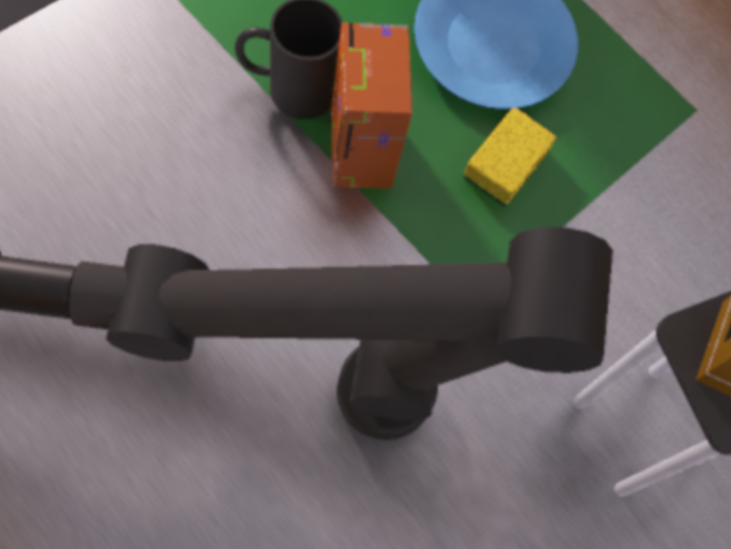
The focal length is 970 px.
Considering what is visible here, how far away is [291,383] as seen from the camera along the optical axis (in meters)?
0.961

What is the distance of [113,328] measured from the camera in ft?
2.696

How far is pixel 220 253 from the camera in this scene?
39.60 inches

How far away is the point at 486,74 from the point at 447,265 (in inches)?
18.01

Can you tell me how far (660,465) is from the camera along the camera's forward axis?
84.6cm

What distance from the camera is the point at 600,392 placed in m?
0.920

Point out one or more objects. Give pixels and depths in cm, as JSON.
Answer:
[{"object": "box", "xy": [370, 104], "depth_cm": 91.2}, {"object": "sponge", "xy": [509, 156], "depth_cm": 104.4}]

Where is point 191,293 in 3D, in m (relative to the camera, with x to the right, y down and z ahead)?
(-0.144, 0.017, 0.807)

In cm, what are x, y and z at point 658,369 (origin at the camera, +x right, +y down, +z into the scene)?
(30.1, 9.7, 98.3)

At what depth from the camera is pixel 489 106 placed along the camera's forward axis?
1.080 meters

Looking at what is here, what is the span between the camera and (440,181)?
1062 millimetres

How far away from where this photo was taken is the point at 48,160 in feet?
3.364
